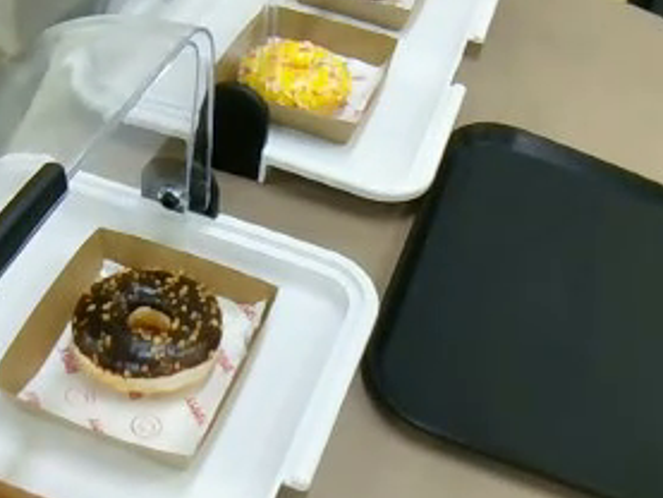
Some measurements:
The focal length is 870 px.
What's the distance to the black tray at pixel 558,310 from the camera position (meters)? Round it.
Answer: 0.63 meters.
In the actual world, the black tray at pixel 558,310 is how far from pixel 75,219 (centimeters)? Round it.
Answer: 36 centimeters.
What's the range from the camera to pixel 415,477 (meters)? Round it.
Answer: 0.51 meters.
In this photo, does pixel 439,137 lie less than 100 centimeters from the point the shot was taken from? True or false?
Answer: True.
